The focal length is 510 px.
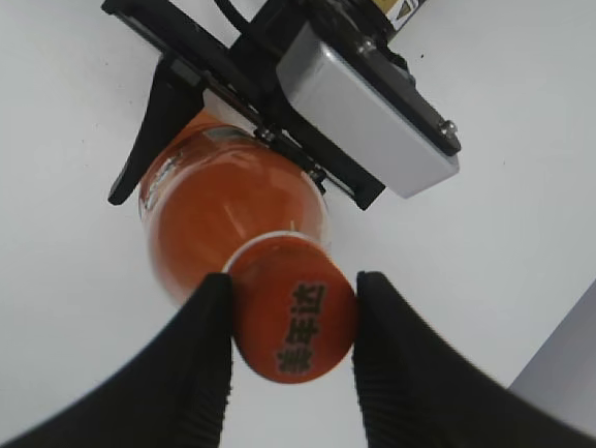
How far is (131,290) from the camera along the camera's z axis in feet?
1.125

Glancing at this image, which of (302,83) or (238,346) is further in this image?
(302,83)

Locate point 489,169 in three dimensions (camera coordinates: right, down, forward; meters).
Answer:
(0.156, -0.045, 0.413)

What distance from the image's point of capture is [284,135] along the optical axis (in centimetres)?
22.2

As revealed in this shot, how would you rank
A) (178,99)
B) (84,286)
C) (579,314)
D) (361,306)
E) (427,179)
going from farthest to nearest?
(579,314)
(84,286)
(178,99)
(427,179)
(361,306)

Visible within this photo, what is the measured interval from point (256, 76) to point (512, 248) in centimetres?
32.2

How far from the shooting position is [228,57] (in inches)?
8.24

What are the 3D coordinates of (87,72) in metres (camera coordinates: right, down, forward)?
(-0.126, -0.090, 0.302)

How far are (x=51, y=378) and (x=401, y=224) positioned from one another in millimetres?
270

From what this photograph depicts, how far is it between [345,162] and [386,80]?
96 millimetres

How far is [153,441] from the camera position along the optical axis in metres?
0.062

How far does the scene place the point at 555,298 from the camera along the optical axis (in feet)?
1.540

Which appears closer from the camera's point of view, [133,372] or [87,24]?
[133,372]

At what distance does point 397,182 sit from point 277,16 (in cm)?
8.4

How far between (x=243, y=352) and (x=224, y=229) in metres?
0.047

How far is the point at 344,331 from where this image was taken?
4.37 inches

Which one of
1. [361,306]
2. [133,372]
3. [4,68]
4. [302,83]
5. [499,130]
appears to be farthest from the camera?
[499,130]

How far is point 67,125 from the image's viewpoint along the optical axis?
0.306m

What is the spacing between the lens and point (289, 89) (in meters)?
0.154

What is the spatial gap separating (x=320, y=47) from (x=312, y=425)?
0.345m

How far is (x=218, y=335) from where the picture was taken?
3.80 inches

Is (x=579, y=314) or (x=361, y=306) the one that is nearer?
(x=361, y=306)

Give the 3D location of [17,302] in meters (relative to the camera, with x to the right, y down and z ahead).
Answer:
(-0.175, 0.049, 0.322)
